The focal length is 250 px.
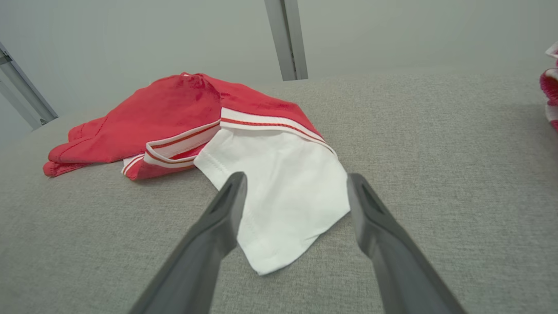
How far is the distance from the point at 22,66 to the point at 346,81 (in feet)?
3.881

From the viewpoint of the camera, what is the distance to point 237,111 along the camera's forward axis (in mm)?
229

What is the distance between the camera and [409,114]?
26.1cm

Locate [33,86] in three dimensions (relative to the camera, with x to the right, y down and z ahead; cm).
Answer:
(-93.3, -26.9, 95.8)

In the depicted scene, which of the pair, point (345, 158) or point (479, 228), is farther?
point (345, 158)

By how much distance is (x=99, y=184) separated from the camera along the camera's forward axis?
299 millimetres

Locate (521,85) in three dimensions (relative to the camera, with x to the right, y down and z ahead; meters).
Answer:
(0.268, -0.079, 0.264)

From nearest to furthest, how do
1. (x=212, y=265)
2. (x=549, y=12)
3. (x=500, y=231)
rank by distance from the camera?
(x=212, y=265) → (x=500, y=231) → (x=549, y=12)

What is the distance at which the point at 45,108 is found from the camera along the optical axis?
1.012 metres

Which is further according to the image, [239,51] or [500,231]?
[239,51]

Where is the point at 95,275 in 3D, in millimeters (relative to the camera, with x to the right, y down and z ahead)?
(-145, 94, 200)

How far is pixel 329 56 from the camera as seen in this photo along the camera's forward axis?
0.663m

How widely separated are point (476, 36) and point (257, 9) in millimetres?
516

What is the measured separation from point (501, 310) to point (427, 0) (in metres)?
0.629

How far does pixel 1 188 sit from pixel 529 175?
63.9 centimetres

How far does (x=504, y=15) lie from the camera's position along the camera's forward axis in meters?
0.510

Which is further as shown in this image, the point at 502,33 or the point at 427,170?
the point at 502,33

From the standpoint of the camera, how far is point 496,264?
136 millimetres

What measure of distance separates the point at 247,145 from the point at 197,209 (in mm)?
71

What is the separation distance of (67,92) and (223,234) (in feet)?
3.849

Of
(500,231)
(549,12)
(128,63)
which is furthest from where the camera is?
(128,63)

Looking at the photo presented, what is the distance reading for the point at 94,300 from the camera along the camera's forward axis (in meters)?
0.185

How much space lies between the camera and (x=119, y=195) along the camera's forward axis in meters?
0.271
